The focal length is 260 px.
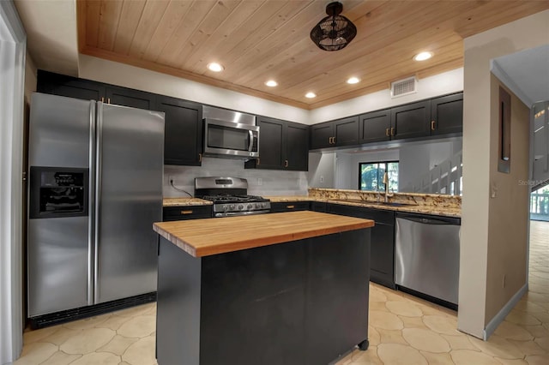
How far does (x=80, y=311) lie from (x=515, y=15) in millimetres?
4093

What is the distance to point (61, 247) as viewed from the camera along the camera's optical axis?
2.09 m

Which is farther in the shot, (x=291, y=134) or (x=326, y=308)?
(x=291, y=134)

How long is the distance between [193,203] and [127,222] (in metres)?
0.68

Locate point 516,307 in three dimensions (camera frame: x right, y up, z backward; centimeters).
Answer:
(233, -120, -253)

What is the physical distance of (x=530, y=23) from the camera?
1795 millimetres

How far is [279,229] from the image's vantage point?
55.7 inches

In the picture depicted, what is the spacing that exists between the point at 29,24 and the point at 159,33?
2.87 feet

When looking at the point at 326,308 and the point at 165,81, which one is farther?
the point at 165,81

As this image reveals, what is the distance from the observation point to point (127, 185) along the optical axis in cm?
235

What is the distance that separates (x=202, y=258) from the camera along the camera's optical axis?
1.11m

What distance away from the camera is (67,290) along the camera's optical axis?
2.12 m

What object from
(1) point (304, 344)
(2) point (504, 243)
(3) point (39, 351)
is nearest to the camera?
(1) point (304, 344)

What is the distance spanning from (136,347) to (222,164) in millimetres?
2367

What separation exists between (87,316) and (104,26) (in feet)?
8.10

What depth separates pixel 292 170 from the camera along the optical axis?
429 cm

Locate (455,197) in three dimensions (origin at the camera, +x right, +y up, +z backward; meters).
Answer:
(2.01, -0.17, -2.92)

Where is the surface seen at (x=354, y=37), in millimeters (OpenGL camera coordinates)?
(656, 1188, -2146)

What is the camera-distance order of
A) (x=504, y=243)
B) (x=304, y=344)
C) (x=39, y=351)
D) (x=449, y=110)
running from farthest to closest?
(x=449, y=110), (x=504, y=243), (x=39, y=351), (x=304, y=344)

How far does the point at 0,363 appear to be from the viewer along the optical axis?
5.49 ft

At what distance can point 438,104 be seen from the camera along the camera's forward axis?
9.31 ft

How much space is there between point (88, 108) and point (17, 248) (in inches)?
45.4

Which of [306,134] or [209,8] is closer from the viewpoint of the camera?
[209,8]
